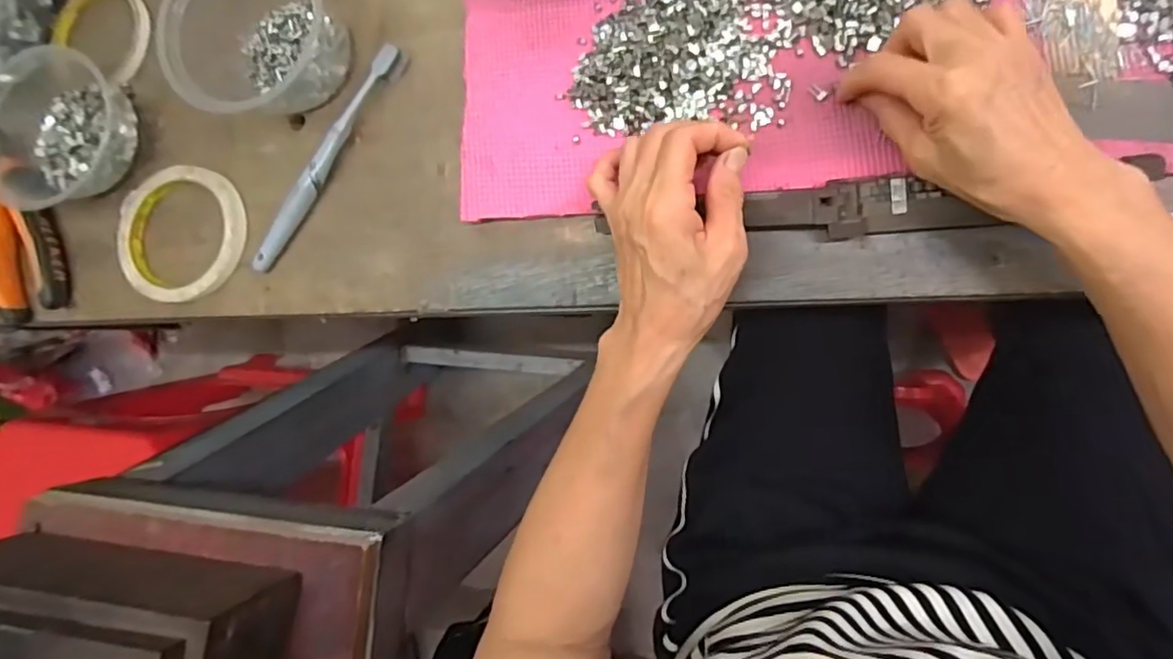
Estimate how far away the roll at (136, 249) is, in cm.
44.4
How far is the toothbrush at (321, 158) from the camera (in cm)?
43.0
